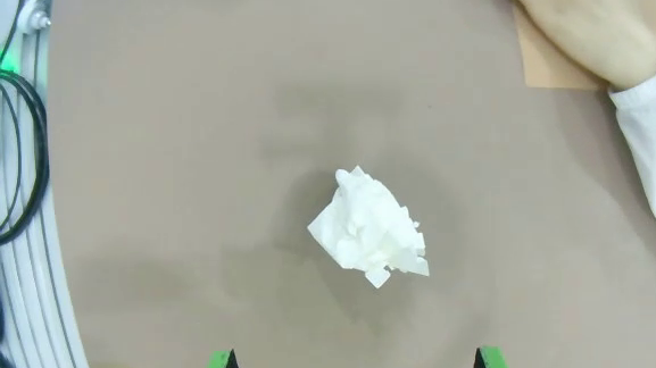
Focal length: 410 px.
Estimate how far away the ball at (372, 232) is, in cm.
22.5
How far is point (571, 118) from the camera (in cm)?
26.6
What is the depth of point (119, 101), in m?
0.235
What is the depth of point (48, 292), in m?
0.386
